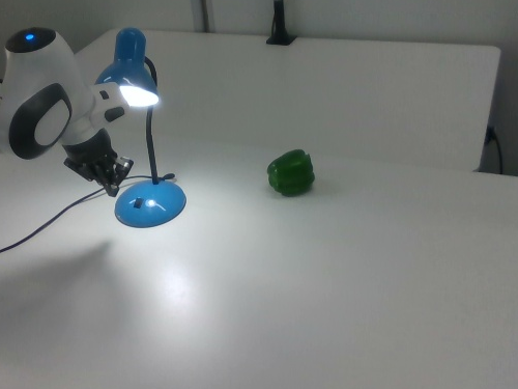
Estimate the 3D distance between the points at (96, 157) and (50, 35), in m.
0.222
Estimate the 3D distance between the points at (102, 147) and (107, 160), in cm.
3.1
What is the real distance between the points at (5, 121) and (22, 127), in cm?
2.2
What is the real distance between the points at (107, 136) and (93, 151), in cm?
3.9
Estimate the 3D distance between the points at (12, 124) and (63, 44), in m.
0.141
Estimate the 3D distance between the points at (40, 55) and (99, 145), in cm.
20.2
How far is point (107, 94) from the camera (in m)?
0.979
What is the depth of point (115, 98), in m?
0.973
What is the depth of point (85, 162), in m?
1.009
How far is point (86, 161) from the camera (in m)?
1.007
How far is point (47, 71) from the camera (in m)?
0.854
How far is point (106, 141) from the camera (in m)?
1.014
